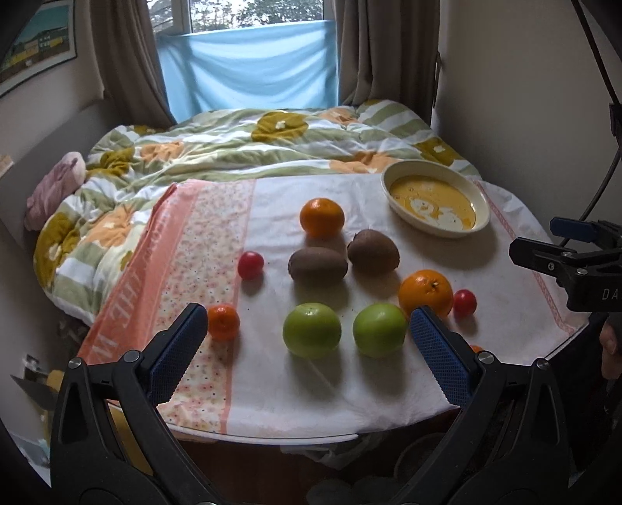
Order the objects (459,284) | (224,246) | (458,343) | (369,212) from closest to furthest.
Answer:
1. (458,343)
2. (459,284)
3. (224,246)
4. (369,212)

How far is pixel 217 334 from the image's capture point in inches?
8.19

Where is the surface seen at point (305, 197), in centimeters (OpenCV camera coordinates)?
(-0.7, -6.4, 38.3)

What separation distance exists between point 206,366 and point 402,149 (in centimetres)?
88.4

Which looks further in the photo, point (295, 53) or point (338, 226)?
point (295, 53)

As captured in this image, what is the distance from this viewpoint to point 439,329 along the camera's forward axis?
82 millimetres

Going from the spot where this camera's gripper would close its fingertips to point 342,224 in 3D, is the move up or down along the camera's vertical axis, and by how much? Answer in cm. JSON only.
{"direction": "up", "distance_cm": 5.2}

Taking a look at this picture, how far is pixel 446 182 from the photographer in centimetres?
39.9

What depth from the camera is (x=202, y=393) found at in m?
0.180

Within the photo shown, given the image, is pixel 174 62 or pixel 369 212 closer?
pixel 369 212

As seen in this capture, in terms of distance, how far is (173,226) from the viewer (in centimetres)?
34.5

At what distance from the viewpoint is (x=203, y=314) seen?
0.102 metres

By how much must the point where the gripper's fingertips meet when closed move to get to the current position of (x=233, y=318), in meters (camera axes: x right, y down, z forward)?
(-0.074, 0.045, 0.087)

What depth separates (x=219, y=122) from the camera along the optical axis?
106.7 cm

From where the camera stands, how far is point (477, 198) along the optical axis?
1.132 ft

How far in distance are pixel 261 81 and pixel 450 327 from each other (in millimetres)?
1570

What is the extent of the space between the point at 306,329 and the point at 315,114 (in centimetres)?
120.8

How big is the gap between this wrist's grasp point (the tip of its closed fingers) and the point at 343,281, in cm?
14.9

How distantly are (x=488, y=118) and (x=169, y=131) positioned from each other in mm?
1719

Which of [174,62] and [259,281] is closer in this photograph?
[259,281]

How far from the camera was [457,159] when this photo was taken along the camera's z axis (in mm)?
756

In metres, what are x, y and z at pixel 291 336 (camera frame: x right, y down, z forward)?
(-0.015, 0.083, 0.188)

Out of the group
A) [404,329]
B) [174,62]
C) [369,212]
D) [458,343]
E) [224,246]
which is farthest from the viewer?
[174,62]

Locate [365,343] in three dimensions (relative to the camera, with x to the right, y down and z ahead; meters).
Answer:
(0.048, 0.092, 0.189)

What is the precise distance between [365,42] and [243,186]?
3.592ft

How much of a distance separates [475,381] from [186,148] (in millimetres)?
1133

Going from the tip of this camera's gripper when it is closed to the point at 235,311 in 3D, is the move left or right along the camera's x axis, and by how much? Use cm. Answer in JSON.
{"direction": "left", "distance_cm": 7.5}
